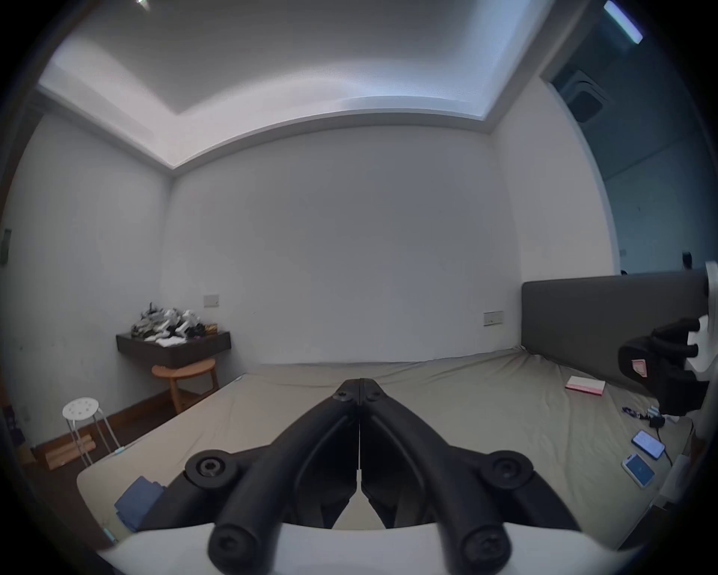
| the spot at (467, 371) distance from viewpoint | 1.09 m |
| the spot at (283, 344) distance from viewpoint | 1.43 m |
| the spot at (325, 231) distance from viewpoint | 1.43 m |
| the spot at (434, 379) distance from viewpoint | 1.05 m |
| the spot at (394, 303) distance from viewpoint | 1.39 m |
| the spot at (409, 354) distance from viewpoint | 1.38 m |
